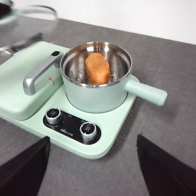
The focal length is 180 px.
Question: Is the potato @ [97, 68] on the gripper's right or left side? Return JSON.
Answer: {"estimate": "right"}

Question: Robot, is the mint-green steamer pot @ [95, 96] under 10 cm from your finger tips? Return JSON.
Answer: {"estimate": false}

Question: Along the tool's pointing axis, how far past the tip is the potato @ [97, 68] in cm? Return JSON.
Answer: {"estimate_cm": 28.2}

